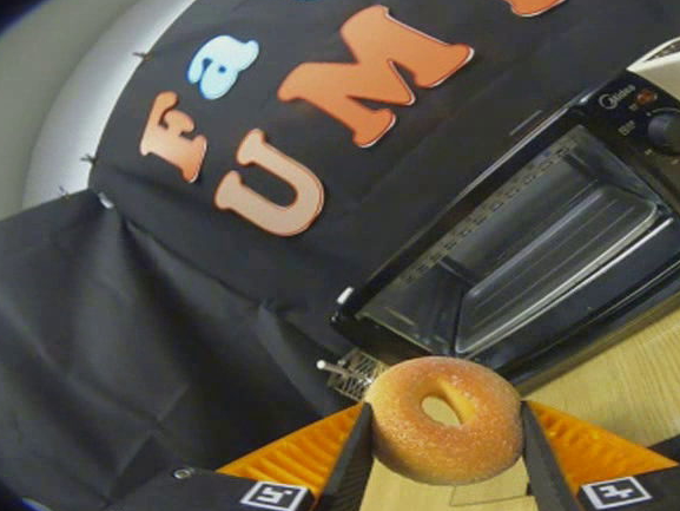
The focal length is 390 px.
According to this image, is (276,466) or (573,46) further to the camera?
(573,46)

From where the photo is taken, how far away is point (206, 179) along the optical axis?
0.986 meters

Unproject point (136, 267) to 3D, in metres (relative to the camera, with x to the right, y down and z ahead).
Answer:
(-0.642, 0.030, 1.075)

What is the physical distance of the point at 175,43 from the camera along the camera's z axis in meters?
0.834

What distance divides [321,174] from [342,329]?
0.592m

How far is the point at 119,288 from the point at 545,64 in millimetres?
1232

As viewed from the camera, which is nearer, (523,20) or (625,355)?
(625,355)

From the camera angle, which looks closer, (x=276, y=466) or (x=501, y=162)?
(x=276, y=466)

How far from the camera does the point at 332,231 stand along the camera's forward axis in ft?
3.021

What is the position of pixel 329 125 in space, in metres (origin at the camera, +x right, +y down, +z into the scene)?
(-0.037, -0.318, 0.796)

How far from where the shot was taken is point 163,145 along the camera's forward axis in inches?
39.07

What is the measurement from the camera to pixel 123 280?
1031 mm

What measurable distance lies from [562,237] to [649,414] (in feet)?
0.770

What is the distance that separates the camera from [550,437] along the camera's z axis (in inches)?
3.83

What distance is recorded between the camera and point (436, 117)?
2.314 feet

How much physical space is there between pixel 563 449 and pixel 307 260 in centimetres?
91.7

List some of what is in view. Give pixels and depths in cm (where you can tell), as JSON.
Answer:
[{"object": "black toaster oven", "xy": [555, 235], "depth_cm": 37.1}, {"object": "golden sugared doughnut", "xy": [443, 421]}]

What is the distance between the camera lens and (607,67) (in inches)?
20.47
